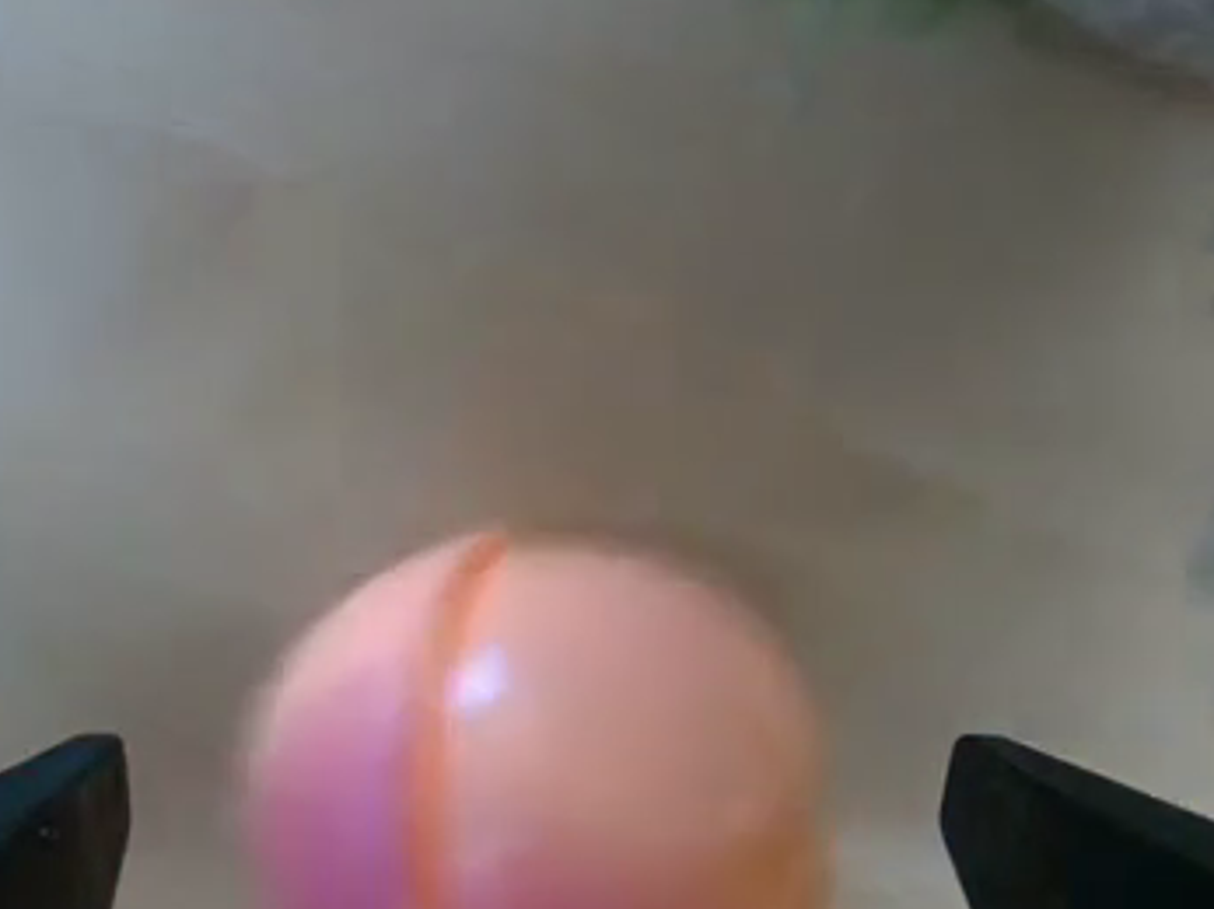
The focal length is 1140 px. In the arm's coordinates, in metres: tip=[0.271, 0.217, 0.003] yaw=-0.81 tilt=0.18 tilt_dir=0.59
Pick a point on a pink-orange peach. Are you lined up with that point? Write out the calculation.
Pink-orange peach: pixel (537, 875)
Spot straight below the gripper: (565, 796)
Gap right in the picture ≈ -0.005 m
Gap up in the picture ≈ 0.002 m
Picture right, in the arm's axes = (cos(yaw), sin(yaw)) = (cos(-0.81), sin(-0.81)) = (0.689, -0.724)
Picture up, in the arm's axes = (-sin(yaw), cos(yaw)) = (0.724, 0.689)
Move = gap right × picture right + gap up × picture up = -0.005 × (0.689, -0.724) + 0.002 × (0.724, 0.689) = (-0.002, 0.005) m
Goal = tip + move = (0.271, 0.217) + (-0.002, 0.005) = (0.269, 0.222) m
Distance to move = √((-0.002)² + 0.005²) = 0.005 m
Lined up (within 0.02 m)? 0.005 < 0.02, so yes
